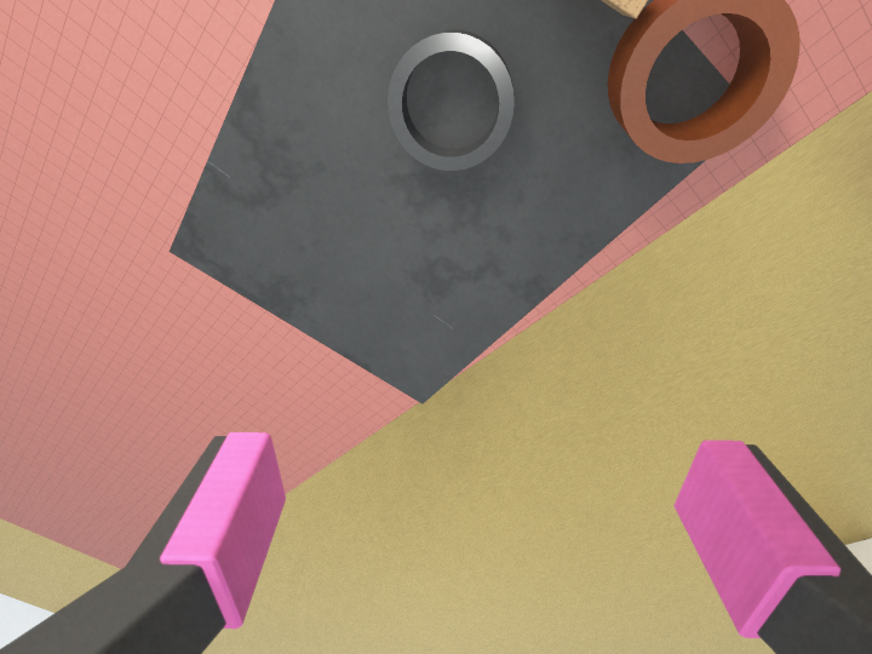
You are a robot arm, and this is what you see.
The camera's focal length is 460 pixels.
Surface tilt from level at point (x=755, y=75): 90°
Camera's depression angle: 52°
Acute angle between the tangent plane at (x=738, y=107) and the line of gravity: 0°
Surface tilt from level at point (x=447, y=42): 0°
